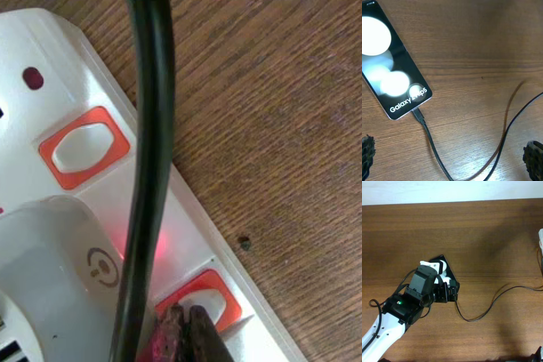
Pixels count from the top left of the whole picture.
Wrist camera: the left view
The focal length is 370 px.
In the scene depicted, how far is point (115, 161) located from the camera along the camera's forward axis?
0.323 ft

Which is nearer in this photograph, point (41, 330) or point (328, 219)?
point (41, 330)

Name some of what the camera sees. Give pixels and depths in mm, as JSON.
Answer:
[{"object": "white plug block", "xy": [21, 292], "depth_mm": 68}]

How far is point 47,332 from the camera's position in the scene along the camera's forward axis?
0.07 metres

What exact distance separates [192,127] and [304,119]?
0.03 metres

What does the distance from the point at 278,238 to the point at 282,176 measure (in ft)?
0.06

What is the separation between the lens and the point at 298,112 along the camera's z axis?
0.355ft

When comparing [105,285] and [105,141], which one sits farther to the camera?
[105,141]

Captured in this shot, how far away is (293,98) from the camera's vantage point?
4.26 inches

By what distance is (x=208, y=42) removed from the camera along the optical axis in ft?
0.37

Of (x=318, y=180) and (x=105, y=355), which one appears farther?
(x=318, y=180)

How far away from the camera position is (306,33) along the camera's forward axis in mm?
106

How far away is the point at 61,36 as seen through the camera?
0.10 metres

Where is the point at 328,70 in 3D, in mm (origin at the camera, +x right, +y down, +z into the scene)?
(42, -31, 105)

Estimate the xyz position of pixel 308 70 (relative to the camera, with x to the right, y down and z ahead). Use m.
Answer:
(0.037, -0.032, 0.106)

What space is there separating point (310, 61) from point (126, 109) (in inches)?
2.14

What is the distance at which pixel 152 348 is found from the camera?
70mm
